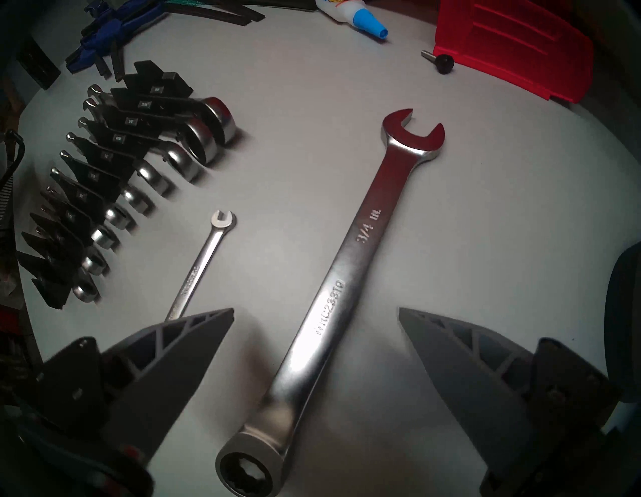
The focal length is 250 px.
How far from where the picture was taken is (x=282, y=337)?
0.13 metres

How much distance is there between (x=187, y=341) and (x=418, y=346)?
84 mm

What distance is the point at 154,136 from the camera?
191 millimetres

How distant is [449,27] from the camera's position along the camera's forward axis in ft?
0.50

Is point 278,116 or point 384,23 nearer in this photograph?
point 278,116

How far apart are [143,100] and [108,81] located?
0.19 m

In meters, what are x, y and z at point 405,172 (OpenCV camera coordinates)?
(0.051, -0.042, 0.137)

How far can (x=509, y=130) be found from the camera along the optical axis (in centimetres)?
14.6

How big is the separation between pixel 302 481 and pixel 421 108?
238 millimetres

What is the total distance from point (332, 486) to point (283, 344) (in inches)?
3.00

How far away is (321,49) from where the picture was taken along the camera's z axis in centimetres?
20.0

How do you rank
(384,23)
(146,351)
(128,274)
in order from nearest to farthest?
(146,351) → (128,274) → (384,23)

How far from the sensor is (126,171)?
174 mm

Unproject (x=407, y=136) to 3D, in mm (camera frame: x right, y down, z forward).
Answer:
(56, -67, 144)

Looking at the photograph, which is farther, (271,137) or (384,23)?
(384,23)

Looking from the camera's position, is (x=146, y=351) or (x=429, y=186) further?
(x=429, y=186)

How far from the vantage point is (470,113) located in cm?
15.4

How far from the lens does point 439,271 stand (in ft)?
0.41

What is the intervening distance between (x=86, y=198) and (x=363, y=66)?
245 millimetres

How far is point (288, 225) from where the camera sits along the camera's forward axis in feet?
0.49

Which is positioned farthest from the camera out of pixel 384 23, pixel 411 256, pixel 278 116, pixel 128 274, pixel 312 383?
pixel 384 23

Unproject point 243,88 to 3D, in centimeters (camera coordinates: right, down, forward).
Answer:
(-6.3, -13.6, 19.7)

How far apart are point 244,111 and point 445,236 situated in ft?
0.57
